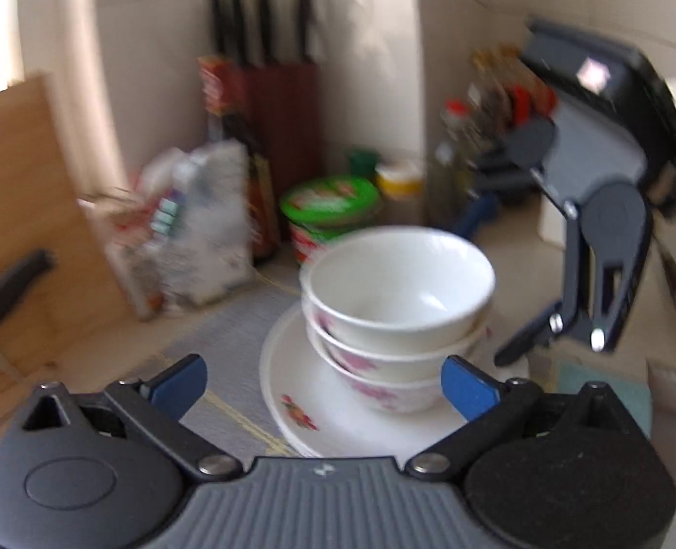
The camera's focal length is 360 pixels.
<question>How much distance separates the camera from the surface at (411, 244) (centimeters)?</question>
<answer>24.4 cm</answer>
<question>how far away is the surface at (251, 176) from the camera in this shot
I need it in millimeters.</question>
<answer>371 mm</answer>
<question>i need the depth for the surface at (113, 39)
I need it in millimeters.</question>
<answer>286 mm</answer>
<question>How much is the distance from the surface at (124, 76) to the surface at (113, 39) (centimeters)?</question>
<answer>5.0 cm</answer>
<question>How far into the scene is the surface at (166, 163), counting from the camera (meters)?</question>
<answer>0.367 m</answer>
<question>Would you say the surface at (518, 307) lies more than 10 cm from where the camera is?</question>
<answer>yes</answer>
